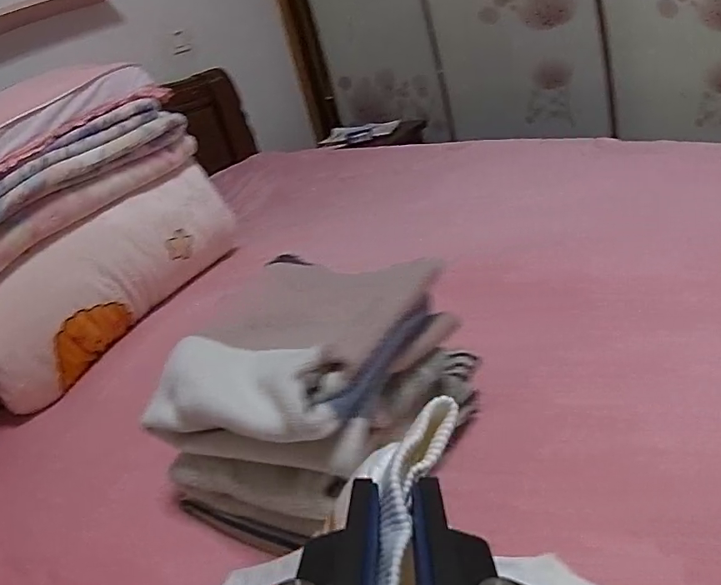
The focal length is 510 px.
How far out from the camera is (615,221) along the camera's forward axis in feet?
2.672

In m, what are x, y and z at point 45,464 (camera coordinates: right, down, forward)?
(-0.464, 0.232, 0.607)

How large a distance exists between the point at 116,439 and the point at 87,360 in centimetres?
25.4

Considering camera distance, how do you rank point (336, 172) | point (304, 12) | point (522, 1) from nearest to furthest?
point (336, 172)
point (522, 1)
point (304, 12)

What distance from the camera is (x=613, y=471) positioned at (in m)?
0.391

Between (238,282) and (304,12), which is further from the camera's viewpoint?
(304,12)

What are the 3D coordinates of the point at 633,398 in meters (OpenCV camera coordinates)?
(0.277, 0.102, 0.455)

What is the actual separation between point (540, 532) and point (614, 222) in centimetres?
62.7

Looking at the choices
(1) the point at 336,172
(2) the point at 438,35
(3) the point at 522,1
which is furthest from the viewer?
(2) the point at 438,35

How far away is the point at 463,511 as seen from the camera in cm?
40.9

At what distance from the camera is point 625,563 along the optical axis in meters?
0.309

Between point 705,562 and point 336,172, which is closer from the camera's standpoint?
point 705,562

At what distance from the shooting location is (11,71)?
120.2 centimetres

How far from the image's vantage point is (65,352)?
29.78 inches

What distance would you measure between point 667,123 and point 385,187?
1281 mm

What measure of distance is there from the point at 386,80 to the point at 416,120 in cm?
26.9

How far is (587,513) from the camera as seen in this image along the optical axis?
14.27 inches

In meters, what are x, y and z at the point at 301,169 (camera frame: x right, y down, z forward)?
(-0.195, -0.405, 1.633)

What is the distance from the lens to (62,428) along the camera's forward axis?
0.679 meters

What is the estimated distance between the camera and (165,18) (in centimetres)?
167.1

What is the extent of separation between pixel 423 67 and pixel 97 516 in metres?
2.120

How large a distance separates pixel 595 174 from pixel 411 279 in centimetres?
81.9

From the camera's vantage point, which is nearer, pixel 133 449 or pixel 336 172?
pixel 133 449
